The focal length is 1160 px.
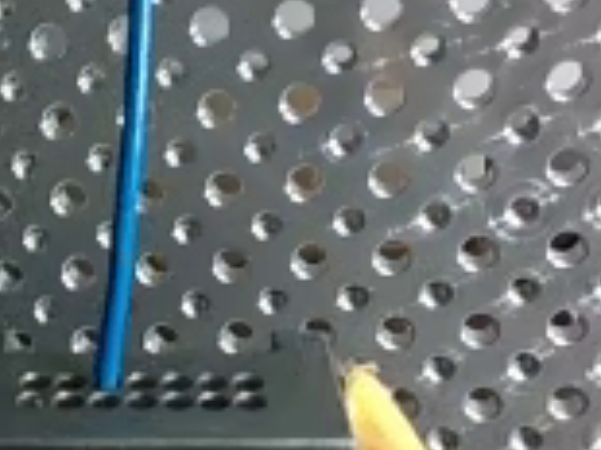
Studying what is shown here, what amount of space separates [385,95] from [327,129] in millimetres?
16

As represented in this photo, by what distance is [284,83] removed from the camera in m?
0.283

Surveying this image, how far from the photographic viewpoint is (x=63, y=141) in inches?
11.38

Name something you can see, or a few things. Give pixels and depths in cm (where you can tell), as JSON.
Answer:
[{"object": "blue cable", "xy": [137, 48]}, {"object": "dark grey connector", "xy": [141, 436], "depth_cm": 10.8}]

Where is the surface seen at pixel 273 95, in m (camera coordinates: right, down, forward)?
(-0.007, -0.031, 0.284)

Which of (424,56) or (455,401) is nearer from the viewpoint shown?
(424,56)

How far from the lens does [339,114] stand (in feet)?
0.933

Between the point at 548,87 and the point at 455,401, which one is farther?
the point at 455,401

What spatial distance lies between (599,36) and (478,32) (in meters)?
0.026

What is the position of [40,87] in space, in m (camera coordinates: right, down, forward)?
(-0.064, -0.034, 0.285)

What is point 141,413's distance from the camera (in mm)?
112

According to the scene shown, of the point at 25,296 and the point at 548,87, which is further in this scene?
the point at 25,296

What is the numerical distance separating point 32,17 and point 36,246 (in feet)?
0.196

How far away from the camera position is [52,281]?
301mm

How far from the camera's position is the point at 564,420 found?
1.003 ft

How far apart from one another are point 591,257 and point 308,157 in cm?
7.1

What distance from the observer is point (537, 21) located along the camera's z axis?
0.276 m

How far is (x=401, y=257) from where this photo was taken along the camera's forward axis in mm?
299
